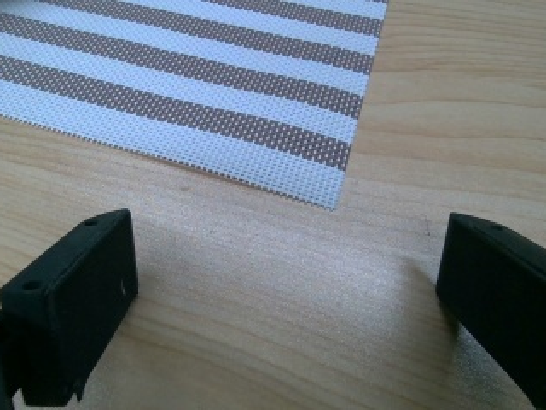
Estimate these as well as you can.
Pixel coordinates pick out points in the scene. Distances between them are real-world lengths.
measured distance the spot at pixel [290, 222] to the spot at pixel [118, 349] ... 2 inches
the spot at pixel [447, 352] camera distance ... 4 inches
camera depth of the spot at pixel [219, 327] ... 4 inches
